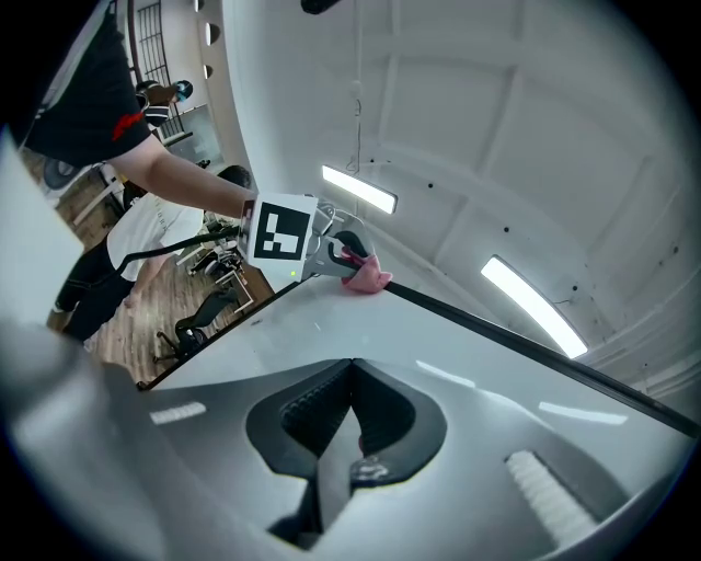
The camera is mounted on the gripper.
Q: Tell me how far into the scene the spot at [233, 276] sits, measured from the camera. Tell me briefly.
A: 469 cm or so.
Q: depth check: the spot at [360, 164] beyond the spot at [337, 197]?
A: no
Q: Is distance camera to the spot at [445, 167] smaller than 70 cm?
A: no
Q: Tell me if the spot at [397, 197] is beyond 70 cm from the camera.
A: yes
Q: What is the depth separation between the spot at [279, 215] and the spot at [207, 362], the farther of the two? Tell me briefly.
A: Depth difference is 7 cm.
